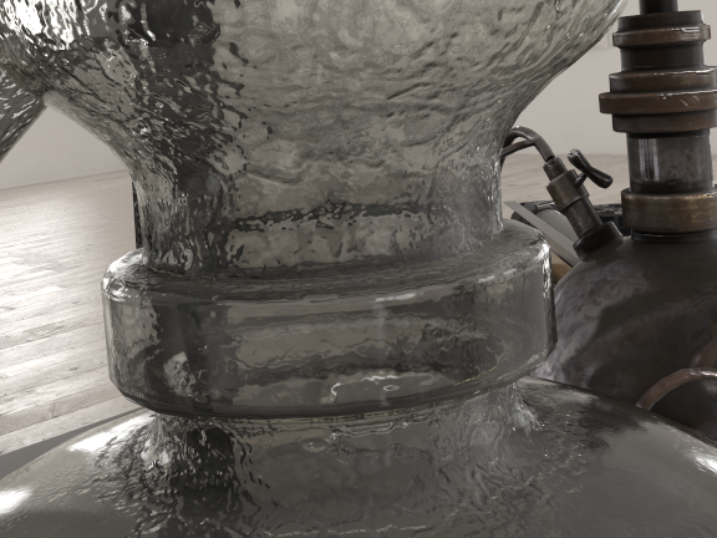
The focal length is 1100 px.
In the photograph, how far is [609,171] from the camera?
9178 mm

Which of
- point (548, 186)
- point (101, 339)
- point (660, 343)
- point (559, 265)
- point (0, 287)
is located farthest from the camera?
point (0, 287)

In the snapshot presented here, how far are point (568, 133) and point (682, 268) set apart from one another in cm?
1057

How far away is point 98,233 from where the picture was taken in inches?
312

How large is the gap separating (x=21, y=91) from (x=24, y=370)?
4.42 m

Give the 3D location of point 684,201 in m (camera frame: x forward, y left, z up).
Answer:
(0.41, -0.12, 0.03)

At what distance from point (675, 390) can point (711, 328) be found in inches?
1.0

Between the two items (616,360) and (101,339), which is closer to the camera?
(616,360)

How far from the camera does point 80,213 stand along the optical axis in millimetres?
9143

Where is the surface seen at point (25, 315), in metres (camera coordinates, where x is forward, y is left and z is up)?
(5.39, 1.62, -0.22)

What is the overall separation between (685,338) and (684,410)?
2 cm

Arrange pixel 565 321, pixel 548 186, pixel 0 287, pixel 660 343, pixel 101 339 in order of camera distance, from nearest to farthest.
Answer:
1. pixel 660 343
2. pixel 565 321
3. pixel 548 186
4. pixel 101 339
5. pixel 0 287

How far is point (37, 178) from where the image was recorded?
39.7 feet

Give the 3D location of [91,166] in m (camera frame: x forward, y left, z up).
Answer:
(12.60, 3.09, 1.18)

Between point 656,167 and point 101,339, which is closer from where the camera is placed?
point 656,167

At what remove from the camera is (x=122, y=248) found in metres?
7.18

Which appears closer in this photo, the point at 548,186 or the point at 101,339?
the point at 548,186

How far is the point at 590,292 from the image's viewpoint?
0.41 metres

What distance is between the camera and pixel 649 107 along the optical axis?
40 cm

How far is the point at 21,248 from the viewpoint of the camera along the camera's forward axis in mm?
7512

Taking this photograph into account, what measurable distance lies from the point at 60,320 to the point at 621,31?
5.06 meters

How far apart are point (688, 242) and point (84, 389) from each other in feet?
12.7

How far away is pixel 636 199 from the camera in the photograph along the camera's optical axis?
0.41 metres
